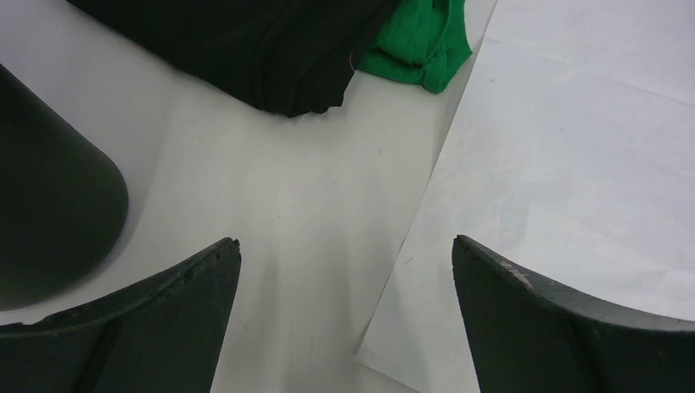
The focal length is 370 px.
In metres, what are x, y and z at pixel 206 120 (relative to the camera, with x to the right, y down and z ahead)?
(-0.092, -0.050, 0.240)

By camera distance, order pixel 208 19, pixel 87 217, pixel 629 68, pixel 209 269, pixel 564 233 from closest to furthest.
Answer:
pixel 209 269
pixel 87 217
pixel 564 233
pixel 208 19
pixel 629 68

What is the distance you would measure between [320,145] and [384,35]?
0.295ft

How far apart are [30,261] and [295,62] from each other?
160mm

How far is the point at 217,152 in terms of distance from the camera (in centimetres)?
22.9

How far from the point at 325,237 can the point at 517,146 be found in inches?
5.43

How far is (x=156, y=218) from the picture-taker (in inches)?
8.12

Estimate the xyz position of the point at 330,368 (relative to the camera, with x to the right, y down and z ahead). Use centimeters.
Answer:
(-0.8, 8.3, 17.4)

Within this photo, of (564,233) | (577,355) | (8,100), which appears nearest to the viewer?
(577,355)

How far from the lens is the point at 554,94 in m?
0.261

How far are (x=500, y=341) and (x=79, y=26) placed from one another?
1.129ft

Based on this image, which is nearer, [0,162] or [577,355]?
[577,355]

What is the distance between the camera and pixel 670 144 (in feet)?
0.794

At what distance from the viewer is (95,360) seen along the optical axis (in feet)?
0.210

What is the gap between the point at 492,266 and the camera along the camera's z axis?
10.6 centimetres

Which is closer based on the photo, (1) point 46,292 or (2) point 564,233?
(1) point 46,292

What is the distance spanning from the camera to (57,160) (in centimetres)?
15.7

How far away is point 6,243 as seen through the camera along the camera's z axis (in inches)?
5.57

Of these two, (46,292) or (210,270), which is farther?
(46,292)

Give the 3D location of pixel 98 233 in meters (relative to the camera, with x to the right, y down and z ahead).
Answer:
(-0.124, 0.019, 0.180)

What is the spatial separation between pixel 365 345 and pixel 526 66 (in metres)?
0.232

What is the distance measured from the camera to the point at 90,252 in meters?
0.179

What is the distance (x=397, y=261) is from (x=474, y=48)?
18.5 cm
